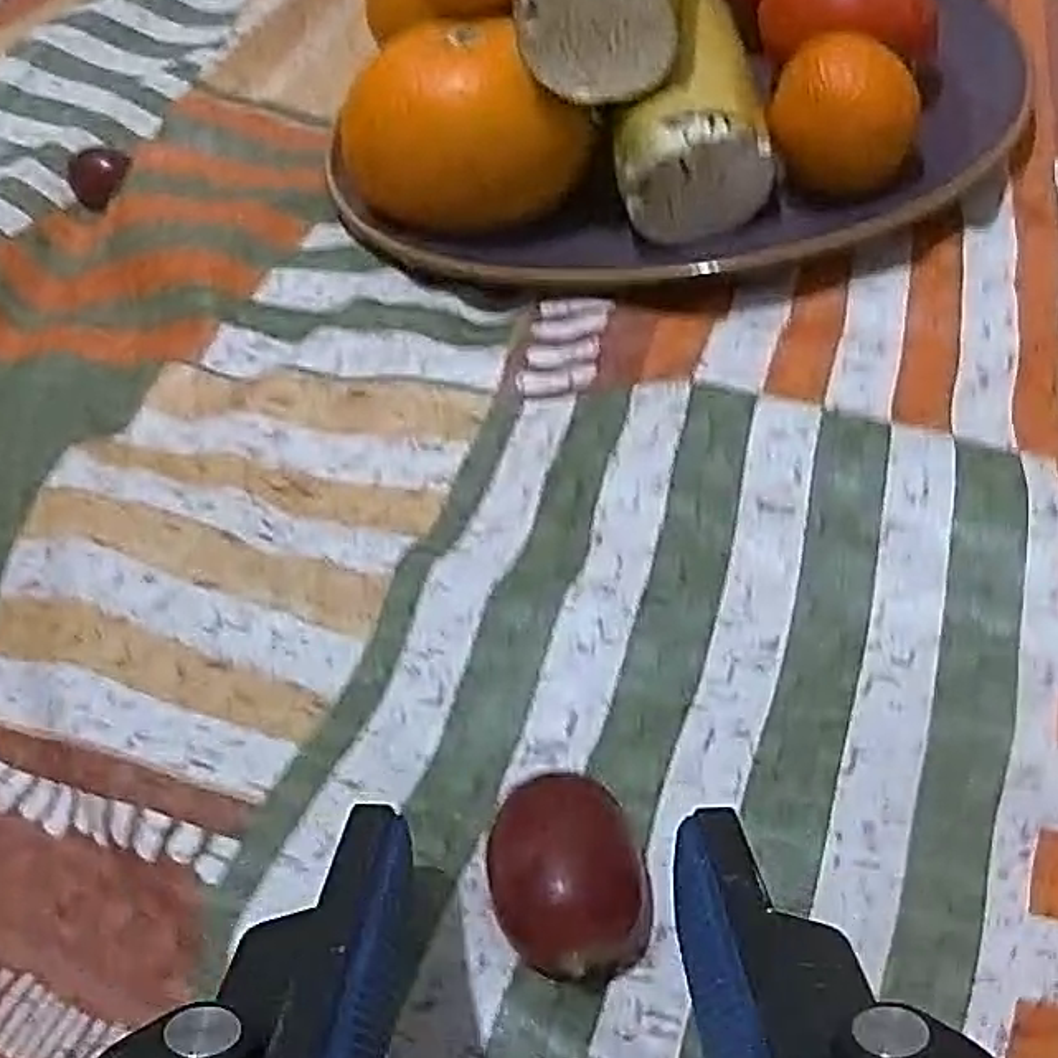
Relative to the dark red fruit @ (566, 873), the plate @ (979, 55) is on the right in the image.
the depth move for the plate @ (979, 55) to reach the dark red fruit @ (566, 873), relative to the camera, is closer
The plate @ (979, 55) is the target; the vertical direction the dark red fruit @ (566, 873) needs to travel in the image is up.
